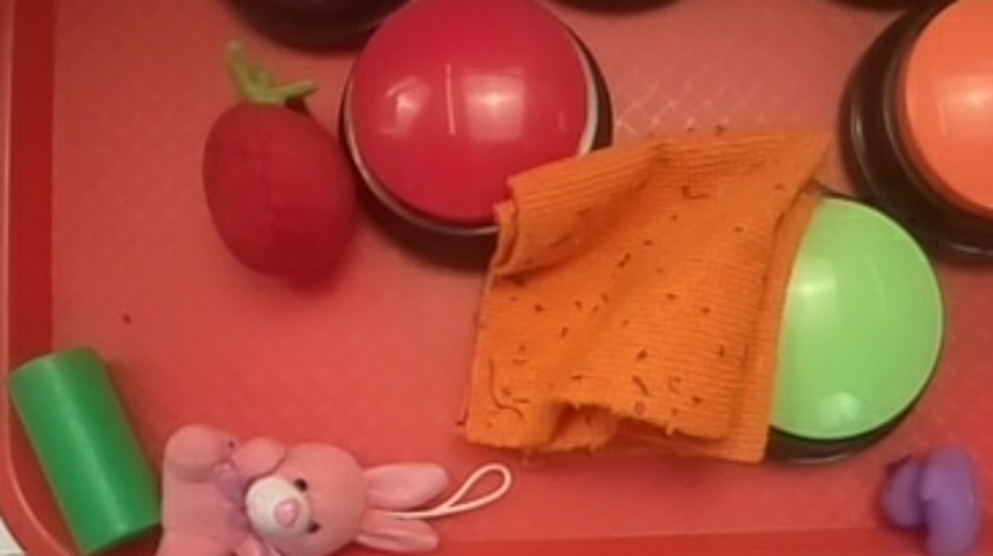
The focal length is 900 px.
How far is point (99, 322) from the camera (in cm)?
28.5
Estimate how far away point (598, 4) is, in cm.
29.2
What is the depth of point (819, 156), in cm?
24.7
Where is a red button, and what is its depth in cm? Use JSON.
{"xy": [470, 102], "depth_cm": 25.3}
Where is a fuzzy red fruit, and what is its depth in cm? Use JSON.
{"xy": [276, 189], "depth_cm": 24.6}
